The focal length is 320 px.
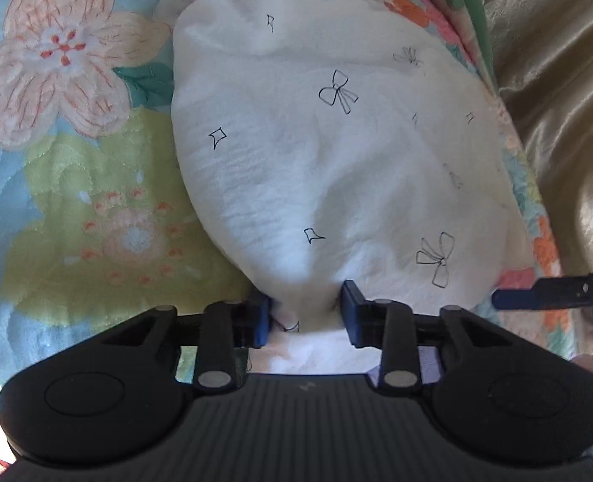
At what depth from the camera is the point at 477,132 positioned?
0.255 m

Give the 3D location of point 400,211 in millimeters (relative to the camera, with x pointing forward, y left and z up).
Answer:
(174, -59, 16)

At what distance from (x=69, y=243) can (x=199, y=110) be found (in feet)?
0.300

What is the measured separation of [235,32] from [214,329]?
0.509 ft

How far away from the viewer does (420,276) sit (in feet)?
0.572

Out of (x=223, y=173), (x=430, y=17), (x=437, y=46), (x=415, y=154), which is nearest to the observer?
(x=223, y=173)

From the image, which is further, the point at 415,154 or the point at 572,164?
the point at 572,164

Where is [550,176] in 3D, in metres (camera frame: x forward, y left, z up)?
(0.529, -0.566, 0.132)

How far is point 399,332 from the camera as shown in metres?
0.082

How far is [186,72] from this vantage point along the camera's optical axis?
0.141m

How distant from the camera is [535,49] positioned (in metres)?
0.500

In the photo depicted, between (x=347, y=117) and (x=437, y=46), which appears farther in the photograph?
(x=437, y=46)

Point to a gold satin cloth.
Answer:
(569, 78)

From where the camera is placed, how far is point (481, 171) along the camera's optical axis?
247mm

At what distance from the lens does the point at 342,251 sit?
0.148 metres

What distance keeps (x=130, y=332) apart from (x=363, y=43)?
230mm

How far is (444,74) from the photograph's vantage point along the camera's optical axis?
0.794 feet

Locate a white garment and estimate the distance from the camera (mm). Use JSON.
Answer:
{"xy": [327, 142], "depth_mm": 159}

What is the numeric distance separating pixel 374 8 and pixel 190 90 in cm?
18.7

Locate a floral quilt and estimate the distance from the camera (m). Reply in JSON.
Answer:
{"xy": [59, 129], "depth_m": 0.130}
